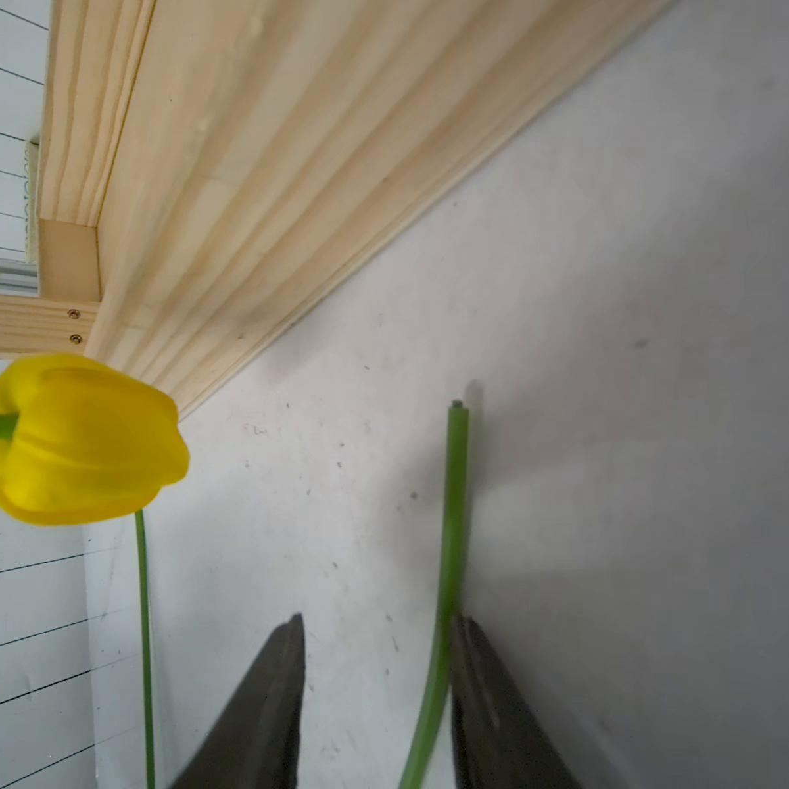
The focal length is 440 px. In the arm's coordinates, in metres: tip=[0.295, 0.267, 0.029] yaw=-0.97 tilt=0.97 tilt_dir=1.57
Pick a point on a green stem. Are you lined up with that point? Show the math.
Green stem: at (456, 425)
Going straight down, the gripper lands at: (431, 622)
Gap right in the picture: about 0.011 m
Gap up in the picture: about 0.045 m
Picture right, in the arm's axes = (cos(yaw), sin(yaw)) = (cos(-0.97), sin(-0.97)) = (0.565, -0.825)
Picture up, in the arm's axes = (-sin(yaw), cos(yaw)) = (0.825, 0.565)
Move = gap right * picture right + gap up * picture up = 0.011 * (0.565, -0.825) + 0.045 * (0.825, 0.565) = (0.043, 0.016) m
New position = tip + move = (0.295, 0.267) + (0.043, 0.016) = (0.338, 0.283) m
Length of the move = sqrt(0.043^2 + 0.016^2) = 0.046 m
Lined up (within 0.02 m)? 0.046 >= 0.02, so no
